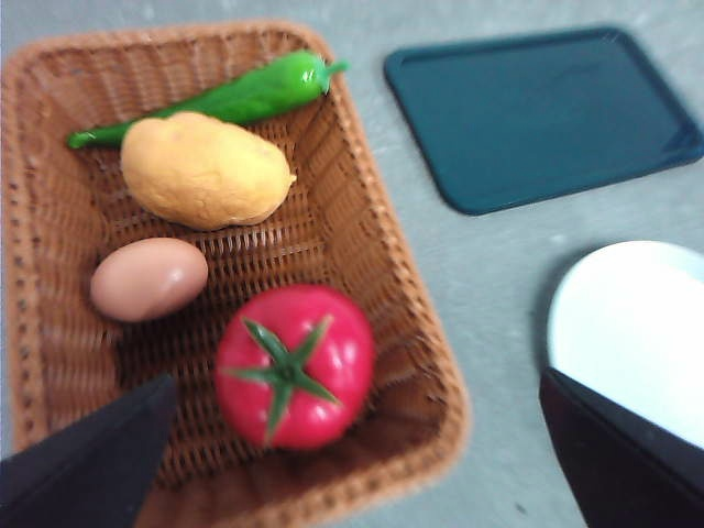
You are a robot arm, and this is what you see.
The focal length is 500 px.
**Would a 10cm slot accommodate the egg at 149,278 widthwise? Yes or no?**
Yes

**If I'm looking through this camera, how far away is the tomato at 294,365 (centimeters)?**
22.3cm

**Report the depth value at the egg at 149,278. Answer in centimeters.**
26.2cm

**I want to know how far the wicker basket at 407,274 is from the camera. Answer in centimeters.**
27.2cm

